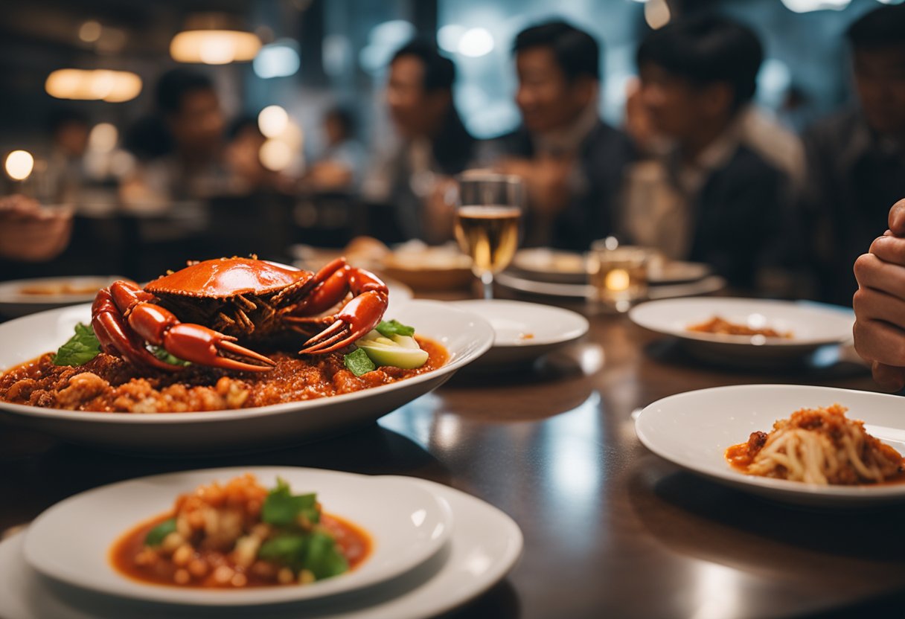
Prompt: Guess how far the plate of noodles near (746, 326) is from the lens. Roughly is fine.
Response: 119 centimeters

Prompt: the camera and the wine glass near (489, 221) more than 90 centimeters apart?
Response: yep

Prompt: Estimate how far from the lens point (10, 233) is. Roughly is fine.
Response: 154 centimeters

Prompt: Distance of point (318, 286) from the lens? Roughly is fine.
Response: 98 centimeters

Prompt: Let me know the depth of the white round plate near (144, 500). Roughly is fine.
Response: 72 centimeters

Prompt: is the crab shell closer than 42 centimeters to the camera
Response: nope

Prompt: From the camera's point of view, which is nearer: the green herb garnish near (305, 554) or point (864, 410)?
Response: the green herb garnish near (305, 554)

